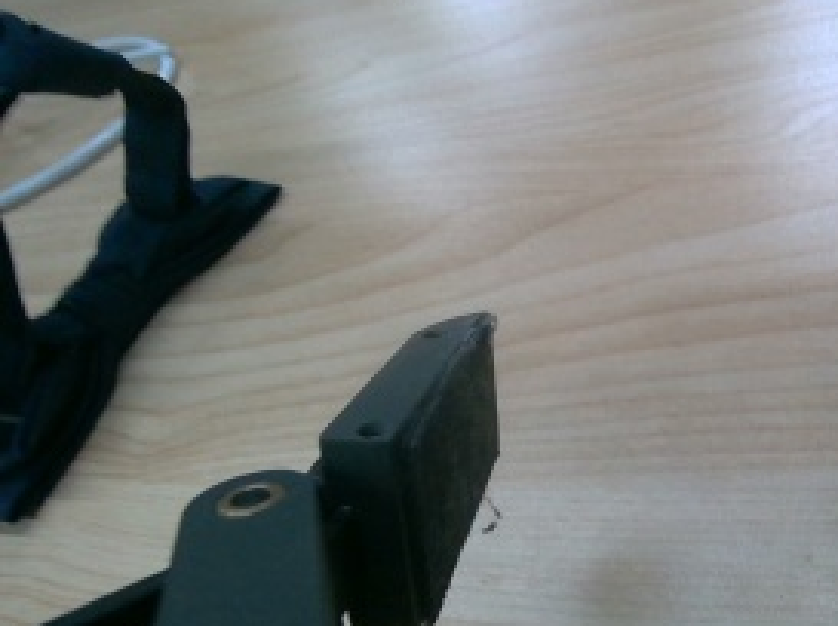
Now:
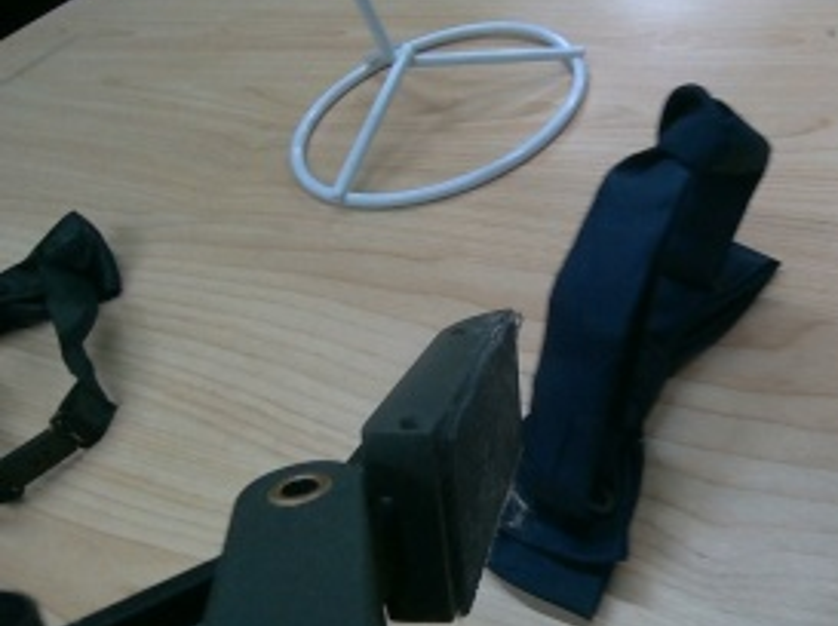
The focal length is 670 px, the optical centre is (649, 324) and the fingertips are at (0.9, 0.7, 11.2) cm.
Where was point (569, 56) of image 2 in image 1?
[158, 55]
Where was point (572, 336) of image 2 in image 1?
out of view
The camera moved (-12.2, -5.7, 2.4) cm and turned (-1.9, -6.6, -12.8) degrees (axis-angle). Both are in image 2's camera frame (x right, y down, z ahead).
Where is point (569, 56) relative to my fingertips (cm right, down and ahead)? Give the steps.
In image 1: (158, 55)
Lens distortion: small
Without the rotation = (158, 55) rotated by (1.9, 6.6, 12.8) degrees = (329, -41)
Parallax in x = 329 − 569 = -240 px
Pixels from centre = 329 − 649 = -320 px
Depth = (focal length × move right − pixels from centre × move ahead) / parallax = (670 × (-12.2) − (-320) × 2.4) / (-240) = (-8174 − (-768)) / (-240) = -7406 / (-240) = 30.9 cm
Right of the camera = (x − centre x) × depth / focal length = (569 − 649) × 30.9 / 670 = -3.7 cm
Down from the camera = (y − centre y) × depth / focal length = (56 − 324) × 30.9 / 670 = -12.4 cm
From the fingertips = (right, down, depth) − fingertips = (-3.7, -12.4, 30.9) − (0.9, 0.7, 11.2) = (-4.6, -13.1, 19.7) cm
Between the fingers? no
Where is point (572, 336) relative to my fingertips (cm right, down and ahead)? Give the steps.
In image 1: out of view, so can't triangulate
Depth ≈ 13.6 cm
Right of the camera = (x − centre x) × depth / focal length = (572 − 649) × 13.6 / 670 = -1.6 cm
Down from the camera = (y − centre y) × depth / focal length = (336 − 324) × 13.6 / 670 = 0.2 cm
From the fingertips = (right, down, depth) − fingertips = (-1.6, 0.2, 13.6) − (0.9, 0.7, 11.2) = (-2.5, -0.5, 2.4) cm
Between the fingers? no
